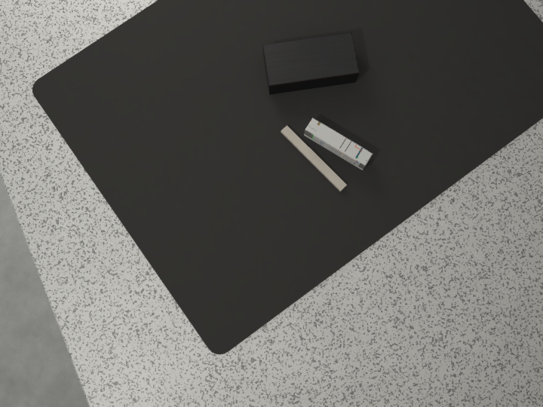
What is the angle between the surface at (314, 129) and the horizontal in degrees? 1
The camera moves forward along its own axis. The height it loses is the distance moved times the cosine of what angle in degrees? 9
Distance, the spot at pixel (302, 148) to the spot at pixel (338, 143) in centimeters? 4.3
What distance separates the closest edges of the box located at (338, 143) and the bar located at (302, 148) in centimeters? 0.7
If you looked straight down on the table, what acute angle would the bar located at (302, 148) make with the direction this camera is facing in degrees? 44
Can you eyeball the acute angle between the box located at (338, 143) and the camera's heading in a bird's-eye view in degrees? 58
